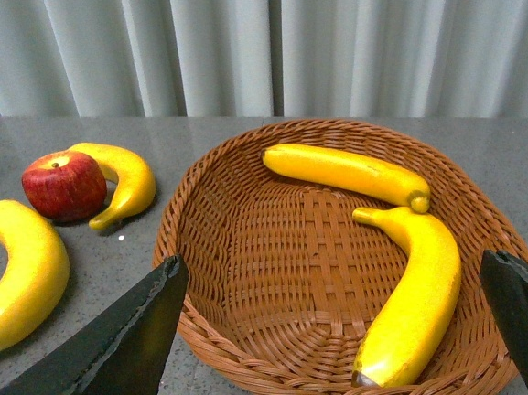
What distance separates the largest apple at (64, 182) from the camera? 34.3 cm
The banana at (375, 177) width? 3.9 cm
Along its longest axis, how long is the banana at (375, 177)? 17.7 cm
Estimate, in the real 3D scene, the distance from the basket at (291, 280) to the largest apple at (64, 182). 23.5 cm
Which of the basket at (291, 280) and the banana at (375, 177) is the camera farther from? the banana
